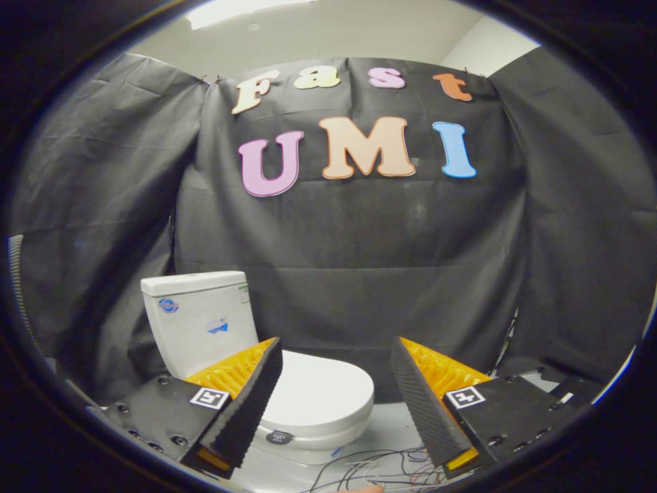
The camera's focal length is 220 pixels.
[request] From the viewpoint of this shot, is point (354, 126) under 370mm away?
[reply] No
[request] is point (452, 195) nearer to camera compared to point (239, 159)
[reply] Yes
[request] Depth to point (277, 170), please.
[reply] 840mm
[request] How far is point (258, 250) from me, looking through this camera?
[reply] 864mm
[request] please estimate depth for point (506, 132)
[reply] 671mm
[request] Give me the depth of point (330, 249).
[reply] 827mm
